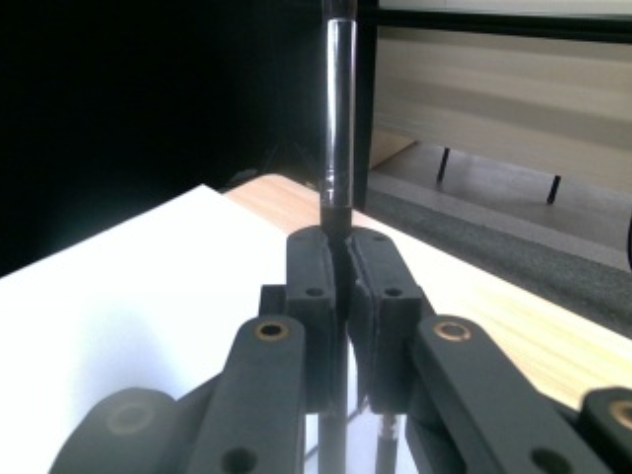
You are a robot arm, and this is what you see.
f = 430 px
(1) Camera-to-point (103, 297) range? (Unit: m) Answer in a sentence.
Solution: The camera is 0.37 m from point (103, 297).
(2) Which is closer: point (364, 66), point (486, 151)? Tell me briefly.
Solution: Looks like point (364, 66).
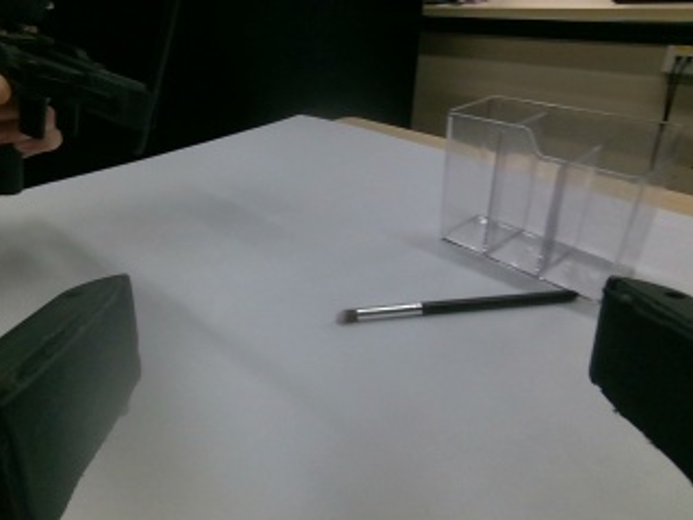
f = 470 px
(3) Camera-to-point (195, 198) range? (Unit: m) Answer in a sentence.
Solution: The camera is 0.46 m from point (195, 198).
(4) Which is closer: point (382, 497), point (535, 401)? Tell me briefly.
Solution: Looks like point (382, 497).
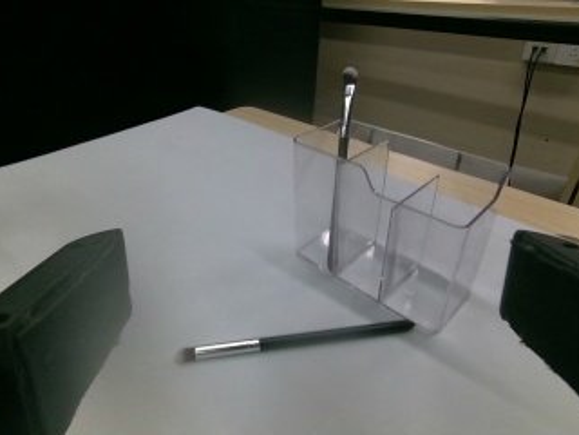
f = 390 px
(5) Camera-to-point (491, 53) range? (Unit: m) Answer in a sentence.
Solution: The camera is 1.27 m from point (491, 53).
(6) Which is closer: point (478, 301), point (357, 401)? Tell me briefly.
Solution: Looks like point (357, 401).
